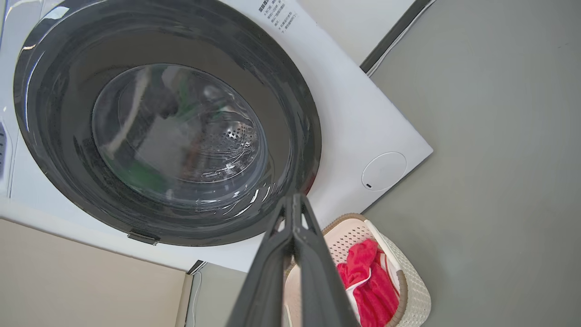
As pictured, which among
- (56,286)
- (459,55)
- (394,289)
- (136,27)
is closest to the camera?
(136,27)

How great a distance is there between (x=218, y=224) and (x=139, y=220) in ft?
0.571

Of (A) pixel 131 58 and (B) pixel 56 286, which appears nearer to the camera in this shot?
(A) pixel 131 58

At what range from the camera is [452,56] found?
0.610 m

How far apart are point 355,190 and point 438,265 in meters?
0.231

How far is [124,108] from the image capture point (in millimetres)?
370

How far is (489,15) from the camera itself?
1.853 feet

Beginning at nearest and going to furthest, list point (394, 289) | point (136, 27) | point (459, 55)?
point (136, 27), point (394, 289), point (459, 55)

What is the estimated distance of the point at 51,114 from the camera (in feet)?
1.055

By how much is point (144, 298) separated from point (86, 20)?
1520 mm

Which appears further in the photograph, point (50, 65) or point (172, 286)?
point (172, 286)

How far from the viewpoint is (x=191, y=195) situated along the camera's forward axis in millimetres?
505

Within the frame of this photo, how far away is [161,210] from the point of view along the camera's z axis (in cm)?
50.3

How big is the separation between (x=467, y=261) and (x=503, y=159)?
20.6cm

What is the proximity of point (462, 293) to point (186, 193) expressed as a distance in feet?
1.885

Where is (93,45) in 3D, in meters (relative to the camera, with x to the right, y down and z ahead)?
(-0.263, -0.180, 0.285)

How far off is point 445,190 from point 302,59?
1.319 feet

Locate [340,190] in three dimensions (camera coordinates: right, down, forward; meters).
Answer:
(0.123, 0.025, 0.545)

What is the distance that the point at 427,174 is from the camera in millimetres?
522

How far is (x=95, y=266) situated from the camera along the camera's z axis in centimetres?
122.6

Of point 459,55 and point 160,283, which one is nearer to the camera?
point 459,55

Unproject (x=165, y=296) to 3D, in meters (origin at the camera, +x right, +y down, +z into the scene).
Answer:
(-0.780, 0.738, 1.371)

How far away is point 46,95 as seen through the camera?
303 millimetres
